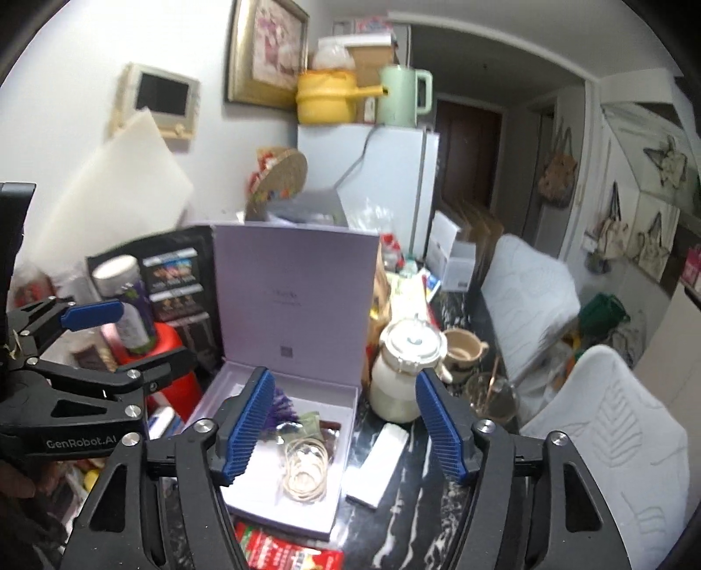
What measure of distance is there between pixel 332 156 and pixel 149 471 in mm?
982

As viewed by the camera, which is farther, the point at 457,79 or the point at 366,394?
the point at 457,79

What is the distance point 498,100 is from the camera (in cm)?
221.5

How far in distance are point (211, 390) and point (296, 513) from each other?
217mm

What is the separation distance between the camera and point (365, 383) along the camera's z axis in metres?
0.40

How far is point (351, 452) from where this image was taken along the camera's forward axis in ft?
1.12

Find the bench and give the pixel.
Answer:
(420, 504)

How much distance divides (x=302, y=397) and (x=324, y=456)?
11.8 centimetres

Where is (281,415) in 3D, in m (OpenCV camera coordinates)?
(-0.090, 0.166, 0.355)

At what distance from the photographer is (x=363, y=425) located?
1.260 ft

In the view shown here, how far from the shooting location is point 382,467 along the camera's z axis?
0.31 metres

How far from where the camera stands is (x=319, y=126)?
0.81 metres

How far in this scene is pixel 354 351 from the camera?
359 millimetres

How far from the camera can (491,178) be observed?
3.00 meters

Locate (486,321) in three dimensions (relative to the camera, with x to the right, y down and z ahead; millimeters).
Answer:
(375, 59, 643)

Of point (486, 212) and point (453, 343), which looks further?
point (486, 212)

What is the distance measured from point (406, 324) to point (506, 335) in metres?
0.39

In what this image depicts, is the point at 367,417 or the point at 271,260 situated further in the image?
the point at 367,417
